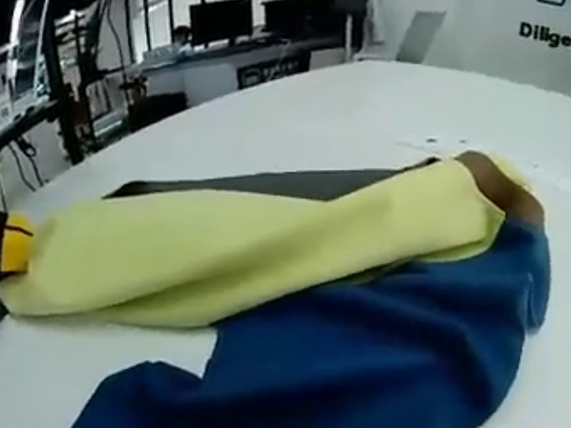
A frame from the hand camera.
Answer this for the image: pixel (347, 78) closer to the camera than pixel (460, 228)? no
Checking: how far is pixel (145, 403) from my camera right now? No need to be exact. 13 centimetres
From the camera's point of view, is pixel (123, 315) more than 10 centimetres away? yes
Please tell me the depth of pixel (216, 125) as seen from the camera. No need to be exact. 46 centimetres
Give the depth of pixel (162, 246) relative to the camera. No need to be exact. 18 centimetres
